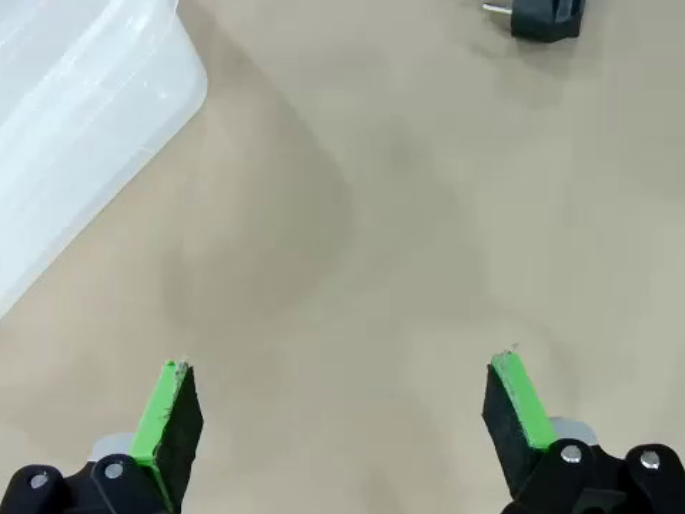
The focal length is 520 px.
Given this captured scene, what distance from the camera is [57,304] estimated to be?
0.26 meters

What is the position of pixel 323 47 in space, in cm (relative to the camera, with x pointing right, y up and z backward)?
(-1.0, 10.8, -25.2)

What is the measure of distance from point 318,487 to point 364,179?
0.15 meters

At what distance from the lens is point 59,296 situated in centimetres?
26.1

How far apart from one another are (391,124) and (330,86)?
0.122 ft

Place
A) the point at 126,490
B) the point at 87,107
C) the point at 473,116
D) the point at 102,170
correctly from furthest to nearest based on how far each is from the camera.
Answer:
the point at 473,116 > the point at 102,170 > the point at 87,107 > the point at 126,490

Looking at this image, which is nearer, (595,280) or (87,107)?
(87,107)

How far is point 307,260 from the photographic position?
246 millimetres

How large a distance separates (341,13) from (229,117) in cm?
8.1

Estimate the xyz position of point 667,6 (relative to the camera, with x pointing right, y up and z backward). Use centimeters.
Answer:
(18.8, 14.2, -23.2)

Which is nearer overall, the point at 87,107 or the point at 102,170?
the point at 87,107

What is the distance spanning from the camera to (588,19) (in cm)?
23.7

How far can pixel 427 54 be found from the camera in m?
0.25

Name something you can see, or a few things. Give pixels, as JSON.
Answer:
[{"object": "clear plastic bin", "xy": [16, 99]}]

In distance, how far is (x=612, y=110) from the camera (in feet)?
0.77

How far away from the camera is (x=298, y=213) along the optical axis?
0.25 metres

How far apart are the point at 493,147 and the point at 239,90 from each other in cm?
13.2

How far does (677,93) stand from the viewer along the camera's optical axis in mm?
229
